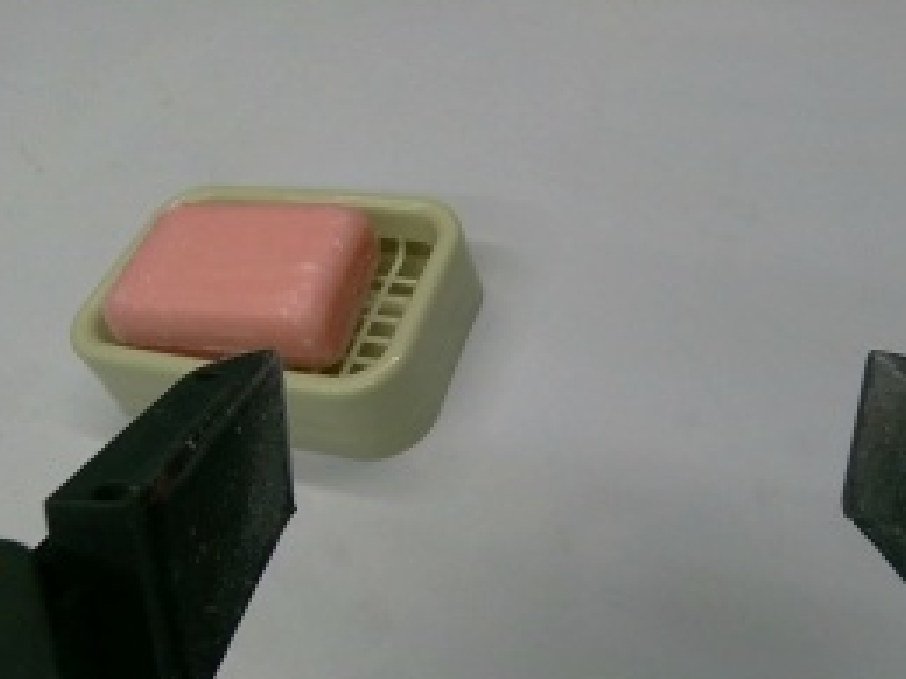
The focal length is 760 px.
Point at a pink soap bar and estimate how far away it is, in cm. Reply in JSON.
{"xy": [246, 274], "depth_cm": 23.1}
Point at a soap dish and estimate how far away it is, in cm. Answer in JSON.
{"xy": [362, 404], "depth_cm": 21.7}
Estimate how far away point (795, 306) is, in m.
0.246
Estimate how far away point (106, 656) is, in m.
0.068
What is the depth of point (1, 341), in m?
0.300
